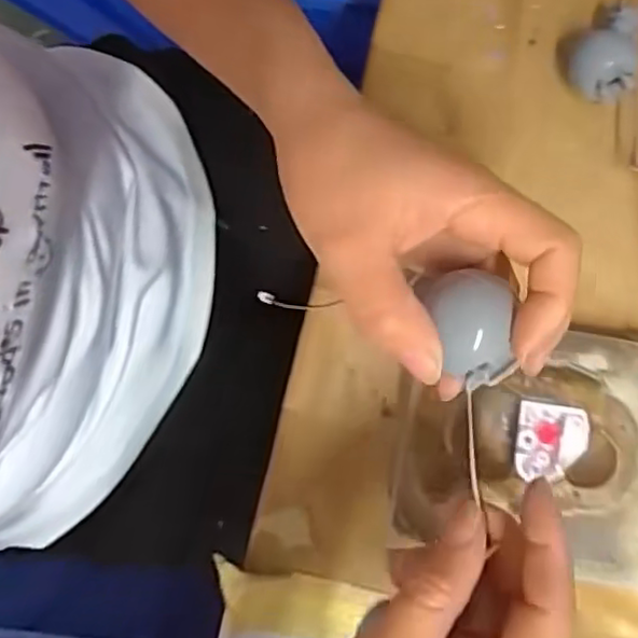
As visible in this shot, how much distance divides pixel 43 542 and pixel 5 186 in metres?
0.269

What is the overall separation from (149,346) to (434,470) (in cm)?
17.4

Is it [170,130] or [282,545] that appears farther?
[170,130]

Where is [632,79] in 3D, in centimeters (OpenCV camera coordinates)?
(15.4, -11.6, 28.2)

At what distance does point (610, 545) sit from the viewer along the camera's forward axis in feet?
0.955

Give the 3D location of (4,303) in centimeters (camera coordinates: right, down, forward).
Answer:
(-10.2, -1.0, 26.0)

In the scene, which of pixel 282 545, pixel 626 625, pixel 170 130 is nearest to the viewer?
pixel 626 625

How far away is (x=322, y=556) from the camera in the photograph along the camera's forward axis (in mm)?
354

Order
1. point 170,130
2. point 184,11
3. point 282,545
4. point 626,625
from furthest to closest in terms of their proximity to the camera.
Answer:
point 170,130, point 282,545, point 626,625, point 184,11

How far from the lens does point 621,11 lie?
27.6cm

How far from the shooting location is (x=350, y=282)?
0.208 m

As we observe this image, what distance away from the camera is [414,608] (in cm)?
21.9

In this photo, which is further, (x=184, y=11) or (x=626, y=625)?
(x=626, y=625)

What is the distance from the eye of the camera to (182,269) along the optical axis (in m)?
0.399

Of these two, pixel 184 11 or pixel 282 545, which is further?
pixel 282 545

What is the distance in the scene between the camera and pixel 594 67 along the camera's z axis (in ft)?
0.938

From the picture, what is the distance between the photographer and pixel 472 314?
214mm

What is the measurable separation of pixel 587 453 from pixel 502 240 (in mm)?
137

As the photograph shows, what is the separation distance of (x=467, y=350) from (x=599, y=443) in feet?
0.372

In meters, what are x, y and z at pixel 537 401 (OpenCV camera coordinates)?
(0.099, 0.037, 0.292)

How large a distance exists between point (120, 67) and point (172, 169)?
0.086 metres

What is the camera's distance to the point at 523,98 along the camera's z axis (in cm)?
32.1
